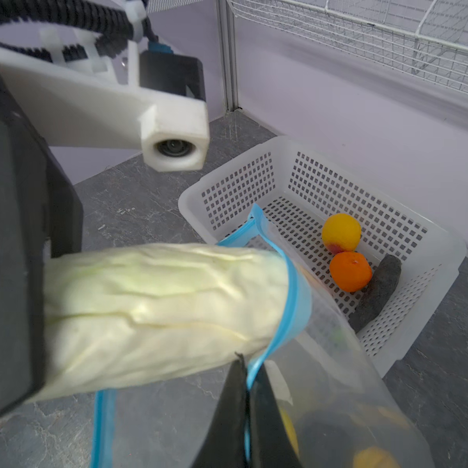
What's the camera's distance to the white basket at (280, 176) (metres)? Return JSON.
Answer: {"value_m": 0.544}
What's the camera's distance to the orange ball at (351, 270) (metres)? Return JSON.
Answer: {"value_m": 0.392}
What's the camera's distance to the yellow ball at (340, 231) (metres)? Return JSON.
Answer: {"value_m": 0.421}
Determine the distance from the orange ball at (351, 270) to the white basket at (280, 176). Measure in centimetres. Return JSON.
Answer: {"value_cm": 23.4}
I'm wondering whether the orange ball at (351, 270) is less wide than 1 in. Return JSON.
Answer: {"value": false}
